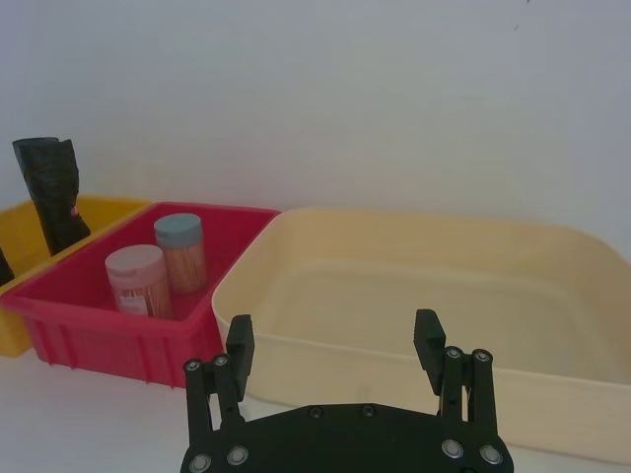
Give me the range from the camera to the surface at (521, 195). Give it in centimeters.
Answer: 46.6
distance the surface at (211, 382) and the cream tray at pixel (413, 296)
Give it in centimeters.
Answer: 33.0
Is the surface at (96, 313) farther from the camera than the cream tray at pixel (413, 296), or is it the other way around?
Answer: cream tray at pixel (413, 296)
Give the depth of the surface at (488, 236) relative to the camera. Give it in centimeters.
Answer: 45.1
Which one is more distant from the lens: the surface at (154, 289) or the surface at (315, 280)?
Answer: surface at (315, 280)
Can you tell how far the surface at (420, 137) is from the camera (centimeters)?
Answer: 47.0
